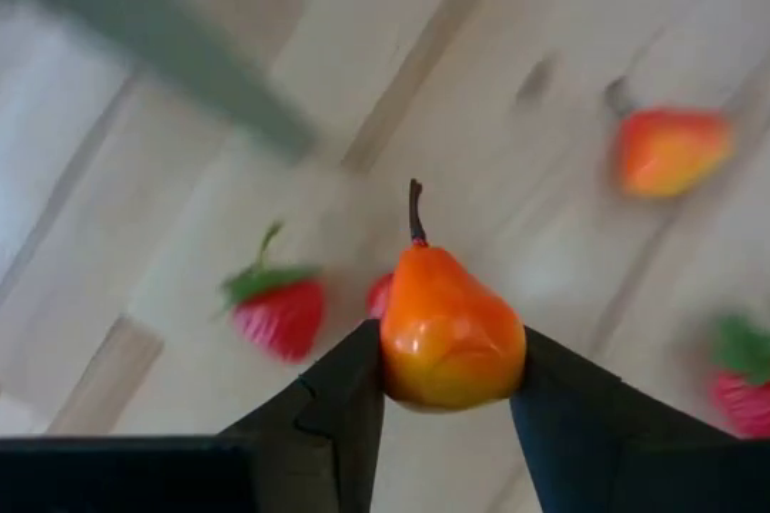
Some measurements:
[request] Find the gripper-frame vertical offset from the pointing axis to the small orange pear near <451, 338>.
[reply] 0.013 m up
